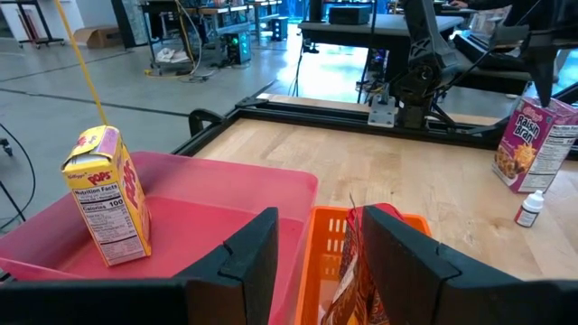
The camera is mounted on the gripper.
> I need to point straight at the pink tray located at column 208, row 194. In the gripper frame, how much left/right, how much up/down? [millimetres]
Left 123 mm / down 117 mm
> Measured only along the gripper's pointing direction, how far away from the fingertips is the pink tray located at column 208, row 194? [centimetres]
26.1 cm
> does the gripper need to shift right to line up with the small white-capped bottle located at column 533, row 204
Yes
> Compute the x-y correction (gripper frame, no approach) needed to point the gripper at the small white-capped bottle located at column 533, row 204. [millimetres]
Right 273 mm / down 104 mm
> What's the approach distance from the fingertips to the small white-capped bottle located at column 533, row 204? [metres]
0.208 m
